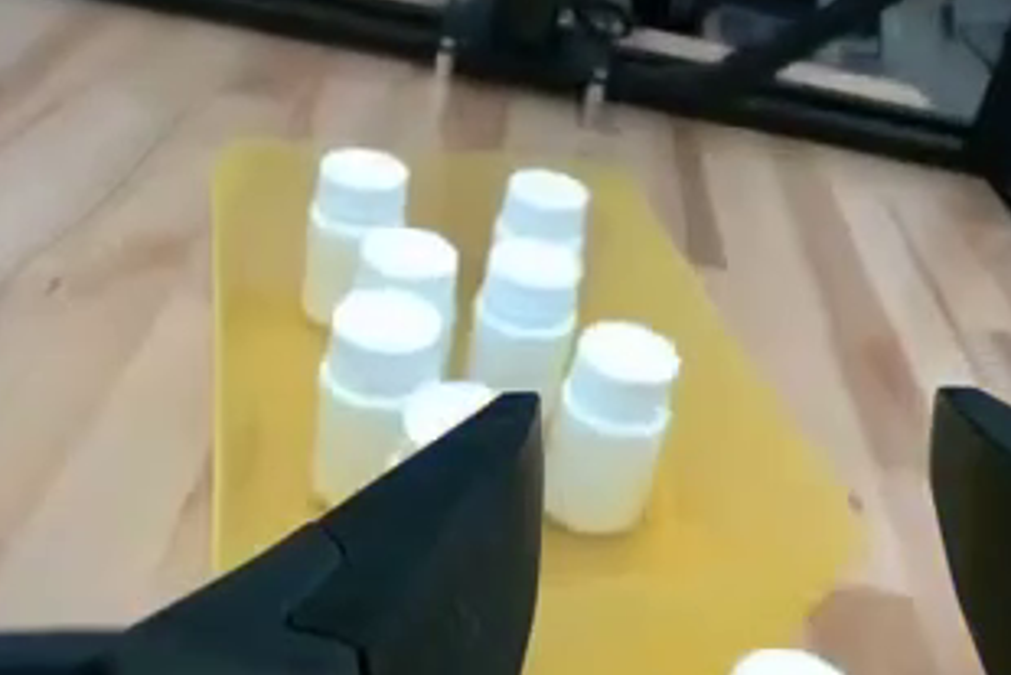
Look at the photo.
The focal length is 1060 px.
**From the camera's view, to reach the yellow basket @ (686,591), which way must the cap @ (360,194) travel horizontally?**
right

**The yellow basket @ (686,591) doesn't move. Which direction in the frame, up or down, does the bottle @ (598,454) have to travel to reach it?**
down

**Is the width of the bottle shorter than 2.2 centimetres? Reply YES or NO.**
NO

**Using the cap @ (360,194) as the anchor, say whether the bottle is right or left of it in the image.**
right

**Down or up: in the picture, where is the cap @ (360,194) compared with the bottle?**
up

